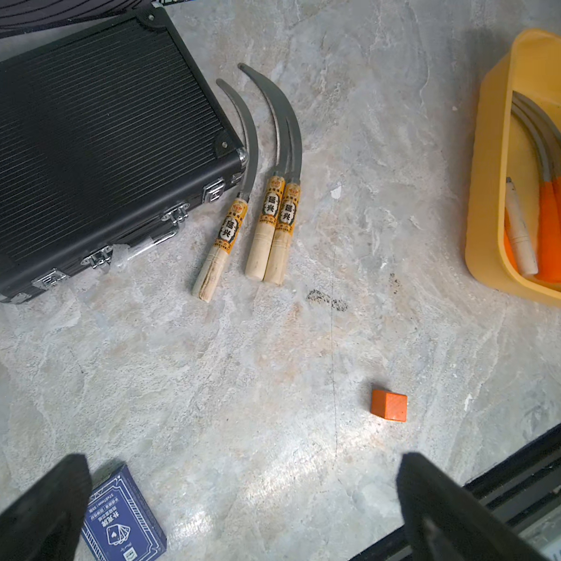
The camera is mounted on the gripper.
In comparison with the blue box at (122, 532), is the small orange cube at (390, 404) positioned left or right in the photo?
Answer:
right
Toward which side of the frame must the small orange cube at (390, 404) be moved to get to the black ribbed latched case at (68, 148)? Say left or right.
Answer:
left
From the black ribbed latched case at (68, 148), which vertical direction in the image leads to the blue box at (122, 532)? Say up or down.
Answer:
down
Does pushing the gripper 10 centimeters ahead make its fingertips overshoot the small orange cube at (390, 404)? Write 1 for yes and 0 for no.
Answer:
0
